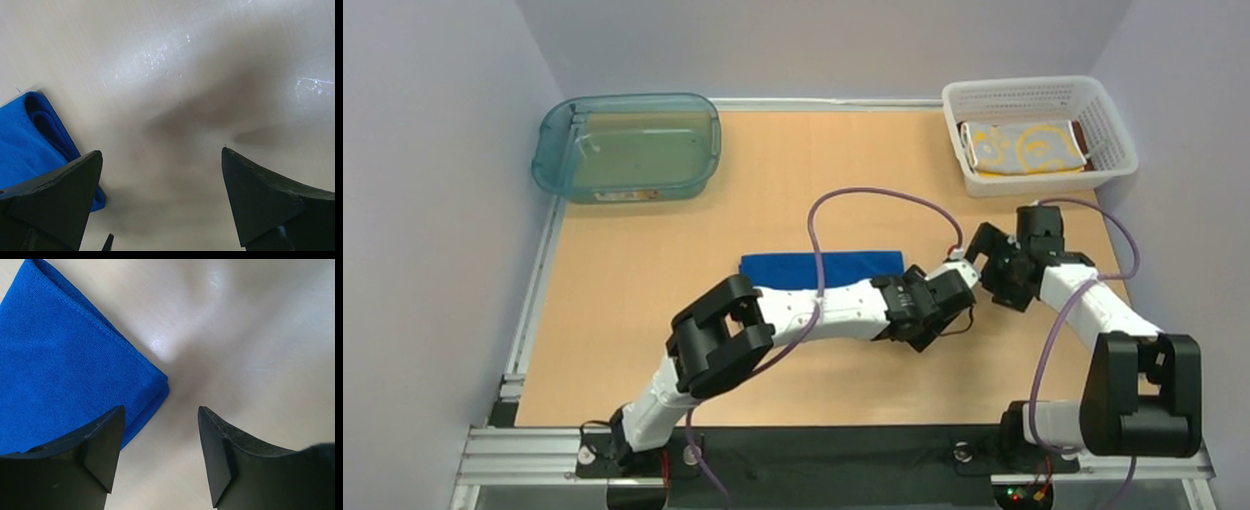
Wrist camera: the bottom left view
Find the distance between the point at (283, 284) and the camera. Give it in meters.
0.146 m
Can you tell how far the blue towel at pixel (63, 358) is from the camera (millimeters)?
178 mm
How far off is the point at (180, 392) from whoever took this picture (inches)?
7.1 in
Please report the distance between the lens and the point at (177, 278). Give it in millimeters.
155 mm
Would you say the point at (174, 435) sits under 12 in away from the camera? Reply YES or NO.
YES
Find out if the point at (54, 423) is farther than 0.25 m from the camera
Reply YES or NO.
NO
